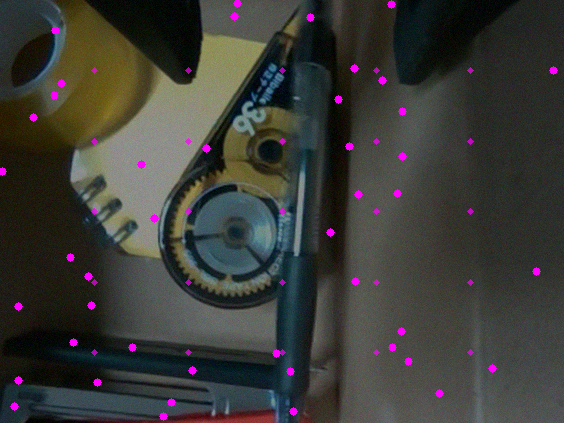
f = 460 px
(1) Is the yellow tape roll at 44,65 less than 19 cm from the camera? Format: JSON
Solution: {"result": true}
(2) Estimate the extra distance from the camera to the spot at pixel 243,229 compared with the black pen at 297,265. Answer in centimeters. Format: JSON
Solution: {"result_cm": 2}
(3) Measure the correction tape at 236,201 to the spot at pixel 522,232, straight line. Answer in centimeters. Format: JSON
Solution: {"result_cm": 8}
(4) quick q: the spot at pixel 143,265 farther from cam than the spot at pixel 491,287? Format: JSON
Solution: {"result": true}
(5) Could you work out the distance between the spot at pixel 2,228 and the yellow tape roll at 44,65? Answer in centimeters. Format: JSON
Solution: {"result_cm": 6}
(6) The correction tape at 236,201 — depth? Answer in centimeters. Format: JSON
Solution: {"result_cm": 14}
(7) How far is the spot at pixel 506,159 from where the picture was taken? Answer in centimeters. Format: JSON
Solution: {"result_cm": 8}
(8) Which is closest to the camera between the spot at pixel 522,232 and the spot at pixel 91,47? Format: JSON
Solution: {"result": "spot at pixel 522,232"}
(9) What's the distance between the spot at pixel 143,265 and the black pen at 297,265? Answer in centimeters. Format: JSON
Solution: {"result_cm": 7}
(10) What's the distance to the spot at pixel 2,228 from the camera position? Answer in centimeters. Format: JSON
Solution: {"result_cm": 16}
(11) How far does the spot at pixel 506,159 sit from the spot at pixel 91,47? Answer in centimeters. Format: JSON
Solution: {"result_cm": 12}
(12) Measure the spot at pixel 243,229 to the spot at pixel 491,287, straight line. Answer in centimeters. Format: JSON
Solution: {"result_cm": 8}
